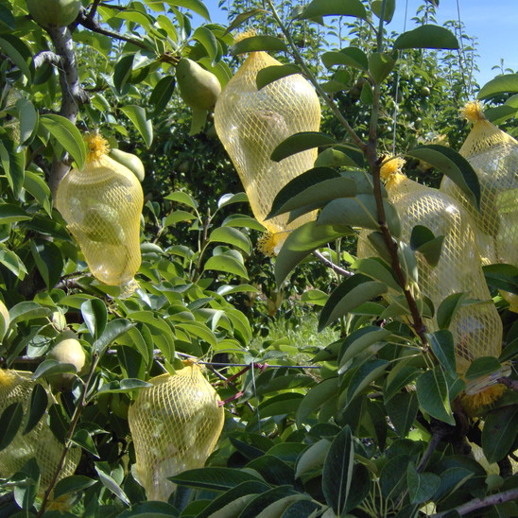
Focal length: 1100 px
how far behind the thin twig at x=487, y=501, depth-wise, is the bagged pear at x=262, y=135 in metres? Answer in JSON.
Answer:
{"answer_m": 0.29}
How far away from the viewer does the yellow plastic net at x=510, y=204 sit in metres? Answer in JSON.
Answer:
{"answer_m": 1.22}
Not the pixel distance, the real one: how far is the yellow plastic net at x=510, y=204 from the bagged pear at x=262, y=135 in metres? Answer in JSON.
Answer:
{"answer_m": 0.35}
